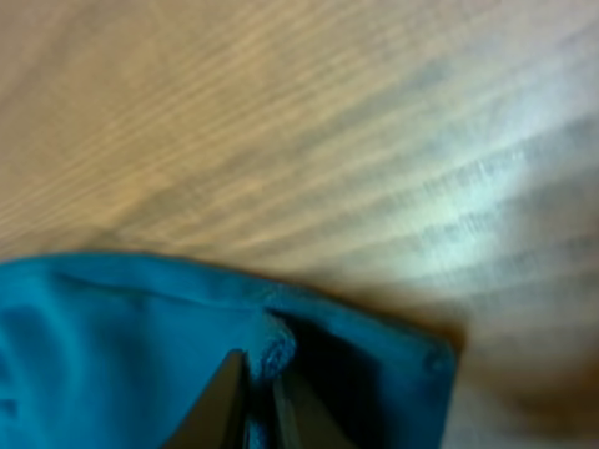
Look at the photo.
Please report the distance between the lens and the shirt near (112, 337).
0.161 metres
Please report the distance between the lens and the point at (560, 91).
0.091 metres
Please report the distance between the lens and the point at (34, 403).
0.186 metres
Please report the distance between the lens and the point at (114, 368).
0.160 metres
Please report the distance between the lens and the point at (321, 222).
0.120 metres
